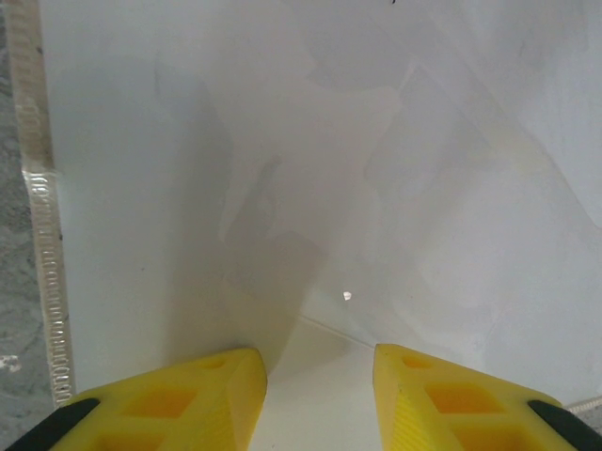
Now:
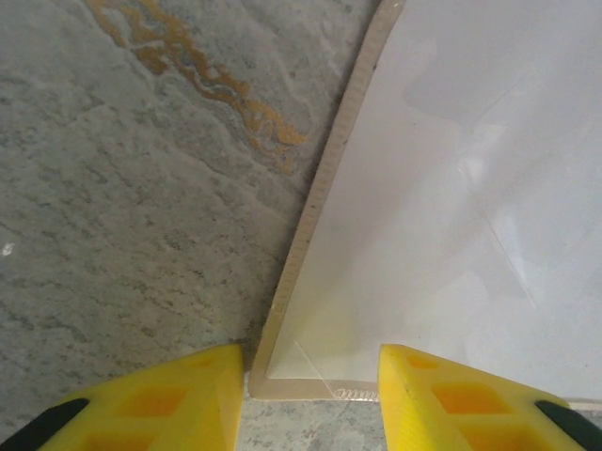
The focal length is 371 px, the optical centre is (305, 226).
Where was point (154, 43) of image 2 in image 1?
out of view
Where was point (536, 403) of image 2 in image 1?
on the gripper
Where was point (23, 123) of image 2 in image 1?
out of view
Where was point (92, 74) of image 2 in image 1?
out of view
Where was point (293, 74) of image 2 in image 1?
out of view
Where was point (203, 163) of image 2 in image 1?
out of view
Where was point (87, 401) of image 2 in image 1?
on the gripper
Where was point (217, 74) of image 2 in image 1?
out of view
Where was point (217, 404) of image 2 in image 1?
on the gripper
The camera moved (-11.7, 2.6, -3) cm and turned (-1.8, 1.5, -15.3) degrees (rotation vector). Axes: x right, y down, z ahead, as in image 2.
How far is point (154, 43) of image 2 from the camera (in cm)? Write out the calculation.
Same point in image 1: out of view, so can't triangulate
Estimated depth ≈ 6.4 cm
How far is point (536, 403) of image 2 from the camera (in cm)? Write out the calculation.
Same point in image 1: it moves with the camera, so can't triangulate
Estimated depth ≈ 6.1 cm
